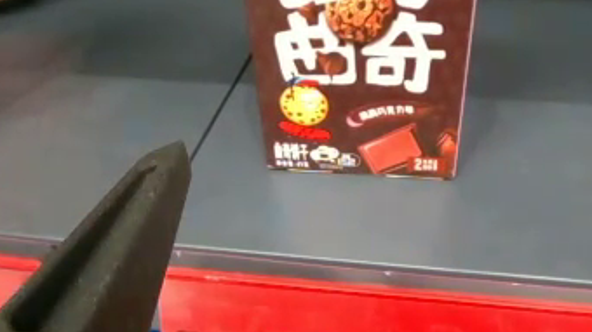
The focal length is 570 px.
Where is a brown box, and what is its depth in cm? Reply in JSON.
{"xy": [359, 25], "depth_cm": 24.0}
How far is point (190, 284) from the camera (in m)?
0.24
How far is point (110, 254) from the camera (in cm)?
8.9
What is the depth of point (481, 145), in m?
0.30
